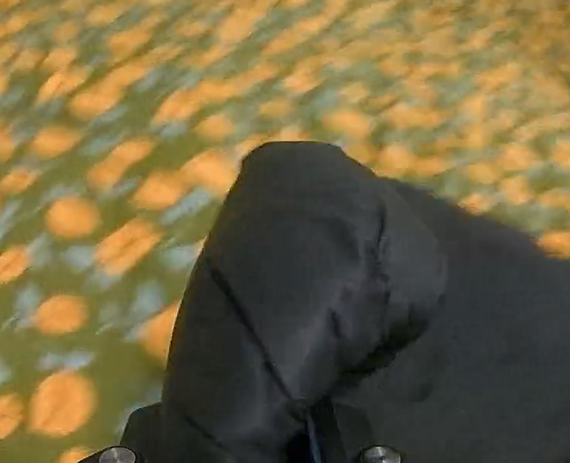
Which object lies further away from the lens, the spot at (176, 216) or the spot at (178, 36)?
The spot at (178, 36) is the farther one.
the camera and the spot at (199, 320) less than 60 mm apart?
Nope.
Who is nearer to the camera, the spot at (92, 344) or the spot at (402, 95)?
the spot at (92, 344)
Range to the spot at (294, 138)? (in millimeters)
It's about 470 mm away.
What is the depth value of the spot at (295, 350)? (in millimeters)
I'd estimate 83 mm.
